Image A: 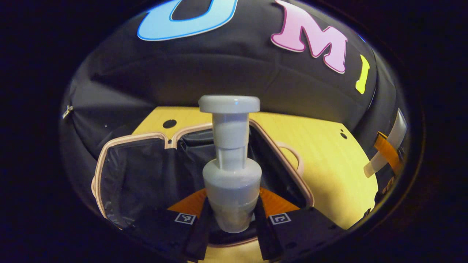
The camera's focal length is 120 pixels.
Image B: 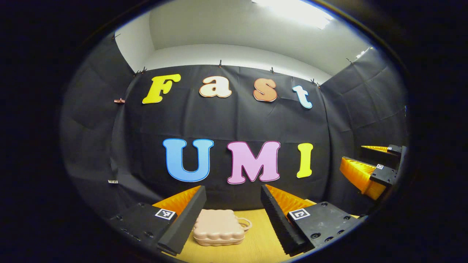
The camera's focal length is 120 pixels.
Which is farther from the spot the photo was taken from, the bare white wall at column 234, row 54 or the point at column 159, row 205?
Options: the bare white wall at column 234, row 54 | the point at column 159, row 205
the bare white wall at column 234, row 54
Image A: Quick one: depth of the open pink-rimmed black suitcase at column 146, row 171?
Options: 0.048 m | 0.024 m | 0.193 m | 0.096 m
0.193 m
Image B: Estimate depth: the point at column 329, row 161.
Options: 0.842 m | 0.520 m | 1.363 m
0.842 m
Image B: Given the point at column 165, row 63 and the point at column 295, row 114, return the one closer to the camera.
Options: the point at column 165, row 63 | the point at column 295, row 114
the point at column 295, row 114
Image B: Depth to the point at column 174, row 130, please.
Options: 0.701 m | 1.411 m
0.701 m
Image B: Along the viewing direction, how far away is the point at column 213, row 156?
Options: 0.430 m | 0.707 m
0.707 m
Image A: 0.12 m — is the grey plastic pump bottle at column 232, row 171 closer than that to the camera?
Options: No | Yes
Yes
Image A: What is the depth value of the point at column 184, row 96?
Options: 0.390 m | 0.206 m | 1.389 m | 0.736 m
0.390 m
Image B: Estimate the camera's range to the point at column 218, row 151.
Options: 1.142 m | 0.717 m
0.717 m
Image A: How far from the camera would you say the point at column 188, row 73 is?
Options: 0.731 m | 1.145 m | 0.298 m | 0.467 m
0.298 m
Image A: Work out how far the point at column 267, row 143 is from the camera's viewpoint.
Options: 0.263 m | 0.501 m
0.263 m
